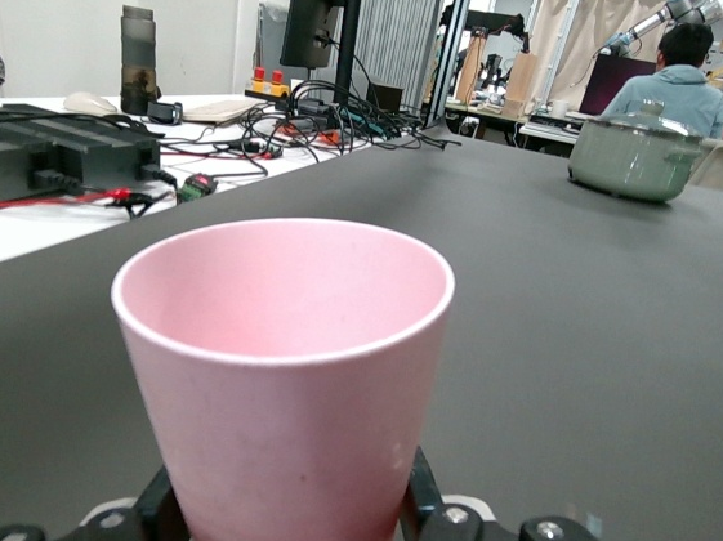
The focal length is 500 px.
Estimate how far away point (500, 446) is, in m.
0.28
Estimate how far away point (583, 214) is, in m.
0.86
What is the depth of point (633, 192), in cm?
104.8
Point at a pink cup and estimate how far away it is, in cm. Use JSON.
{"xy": [282, 338], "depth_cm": 14.3}
